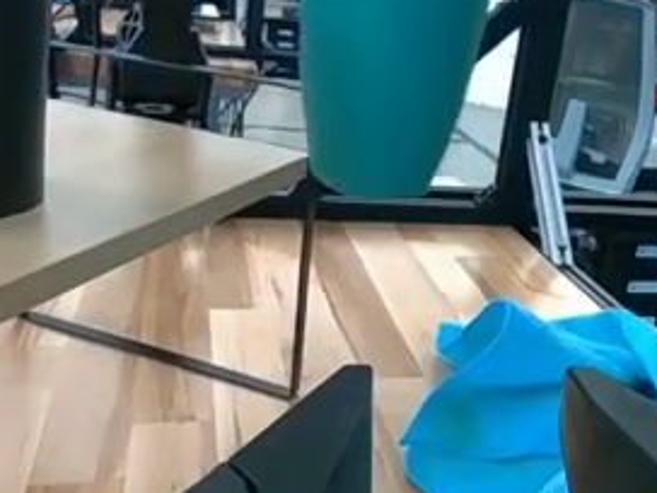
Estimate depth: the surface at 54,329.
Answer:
The surface at 54,329 lies at roughly 508mm from the camera.
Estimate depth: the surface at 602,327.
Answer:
The surface at 602,327 lies at roughly 478mm from the camera.
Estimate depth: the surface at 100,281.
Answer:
The surface at 100,281 lies at roughly 582mm from the camera.
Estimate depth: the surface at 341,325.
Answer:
The surface at 341,325 lies at roughly 548mm from the camera.
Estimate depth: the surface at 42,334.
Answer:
The surface at 42,334 lies at roughly 500mm from the camera.
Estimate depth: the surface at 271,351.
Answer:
The surface at 271,351 lies at roughly 502mm from the camera.
